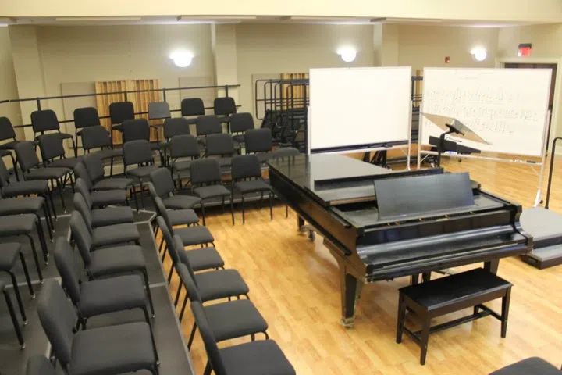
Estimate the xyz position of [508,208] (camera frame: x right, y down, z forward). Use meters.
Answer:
(1.64, 0.15, 3.47)

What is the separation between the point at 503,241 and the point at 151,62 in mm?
7541

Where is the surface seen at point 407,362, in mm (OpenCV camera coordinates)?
(856, 1189, 3268)

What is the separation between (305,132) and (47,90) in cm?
508

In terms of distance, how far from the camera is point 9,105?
8.30 metres

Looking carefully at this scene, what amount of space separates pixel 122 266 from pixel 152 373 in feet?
3.87

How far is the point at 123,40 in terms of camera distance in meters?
8.91

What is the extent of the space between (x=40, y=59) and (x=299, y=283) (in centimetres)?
665

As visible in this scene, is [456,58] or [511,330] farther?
[456,58]

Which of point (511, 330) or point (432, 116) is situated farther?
point (432, 116)

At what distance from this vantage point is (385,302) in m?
4.06

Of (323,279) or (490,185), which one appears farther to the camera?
(490,185)

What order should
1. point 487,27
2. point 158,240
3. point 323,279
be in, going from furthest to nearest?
point 487,27 → point 158,240 → point 323,279

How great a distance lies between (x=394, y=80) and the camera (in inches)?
251

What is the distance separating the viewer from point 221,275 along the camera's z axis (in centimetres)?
353

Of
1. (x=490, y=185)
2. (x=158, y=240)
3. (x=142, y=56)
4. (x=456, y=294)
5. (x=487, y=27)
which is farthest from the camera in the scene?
(x=487, y=27)

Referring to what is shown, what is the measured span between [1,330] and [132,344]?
1.20 metres

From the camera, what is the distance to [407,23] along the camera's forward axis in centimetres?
1015

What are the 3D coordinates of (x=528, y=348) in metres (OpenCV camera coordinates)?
(1.74, 1.13, 3.39)

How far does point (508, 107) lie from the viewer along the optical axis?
18.8 ft

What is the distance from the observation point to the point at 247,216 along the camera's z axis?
636cm

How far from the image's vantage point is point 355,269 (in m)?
3.25

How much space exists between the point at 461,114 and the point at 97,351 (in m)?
5.18
